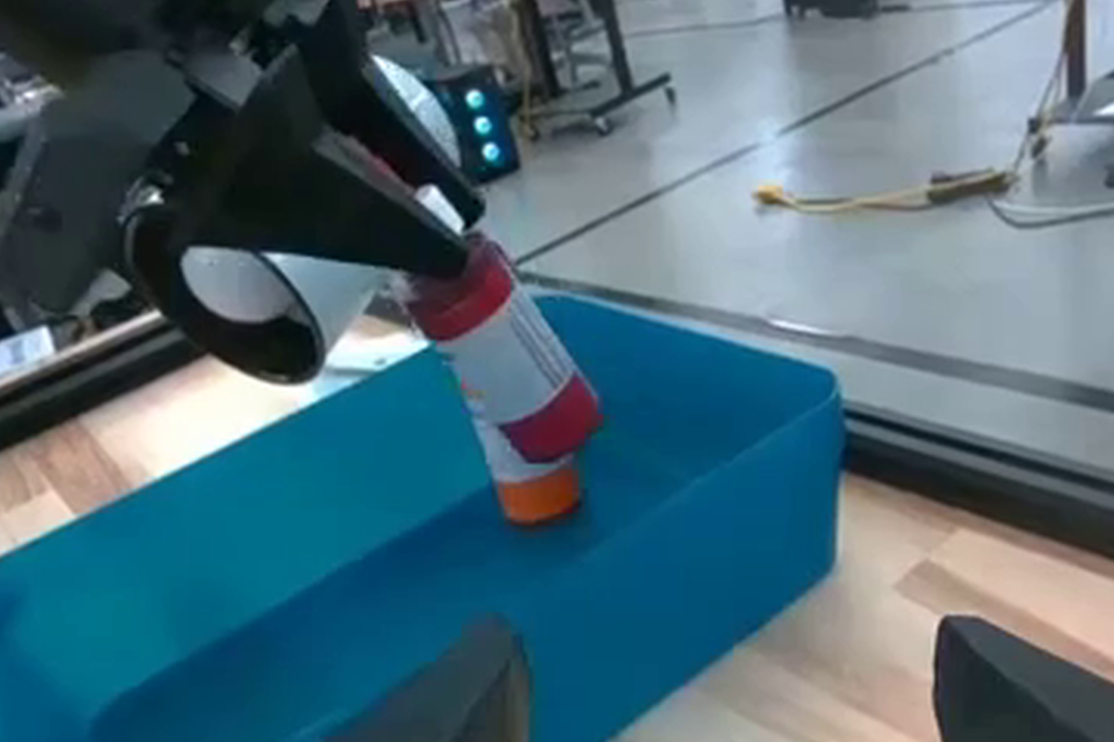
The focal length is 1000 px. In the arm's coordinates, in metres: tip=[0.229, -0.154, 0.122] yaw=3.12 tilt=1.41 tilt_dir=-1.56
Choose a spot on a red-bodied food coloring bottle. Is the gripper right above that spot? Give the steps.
Red-bodied food coloring bottle: pixel (505, 384)
Where the gripper would land: below the picture
Gap right in the picture ≈ -0.066 m
Gap up in the picture ≈ 0.212 m
Picture right, in the arm's axes = (cos(yaw), sin(yaw)) = (cos(3.12), sin(3.12)) = (-1.000, 0.022)
Picture up, in the arm's axes = (-sin(yaw), cos(yaw)) = (-0.022, -1.000)
Move = gap right * picture right + gap up * picture up = -0.066 * (-1.000, 0.022) + 0.212 * (-0.022, -1.000) = (0.061, -0.213) m
Target = tip + move = (0.229, -0.154) + (0.061, -0.213) = (0.290, -0.367) m
Distance to move = sqrt(0.061^2 + (-0.213)^2) = 0.222 m
Lined up (within 0.02 m)? 0.222 >= 0.02, so no
